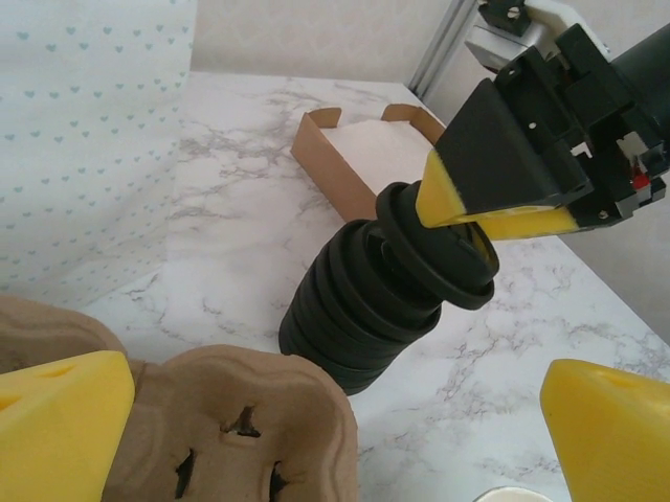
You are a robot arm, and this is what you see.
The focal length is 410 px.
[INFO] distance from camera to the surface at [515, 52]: 8.3 inches
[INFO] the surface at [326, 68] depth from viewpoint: 26.6 inches
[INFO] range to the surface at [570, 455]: 3.3 inches
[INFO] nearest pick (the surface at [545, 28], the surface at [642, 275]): the surface at [545, 28]
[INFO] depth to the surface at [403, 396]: 12.9 inches
